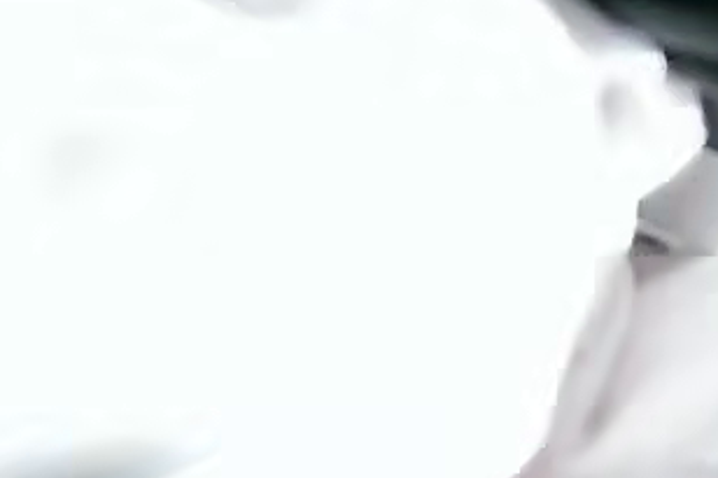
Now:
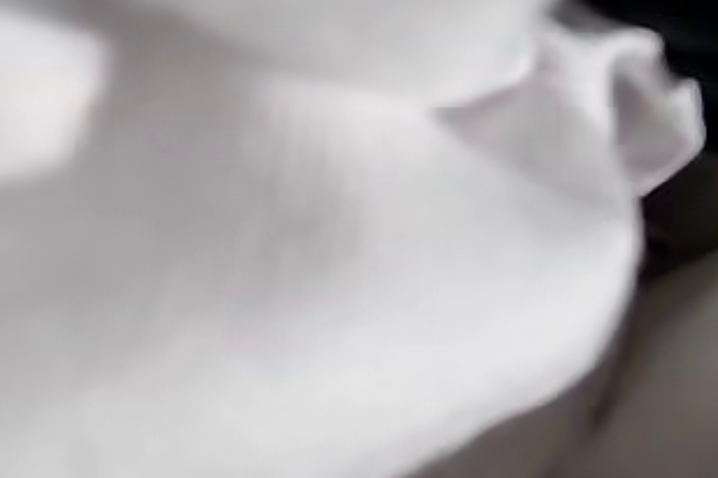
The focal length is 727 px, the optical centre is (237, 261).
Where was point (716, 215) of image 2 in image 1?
on the gripper
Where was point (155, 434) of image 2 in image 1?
out of view
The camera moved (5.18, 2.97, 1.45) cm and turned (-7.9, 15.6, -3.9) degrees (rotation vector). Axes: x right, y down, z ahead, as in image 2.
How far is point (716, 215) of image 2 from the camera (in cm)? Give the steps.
In image 1: it moves with the camera, so can't triangulate
Depth ~ 10.6 cm
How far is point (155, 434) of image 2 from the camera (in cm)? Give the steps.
In image 1: out of view, so can't triangulate
Depth ~ 6.0 cm
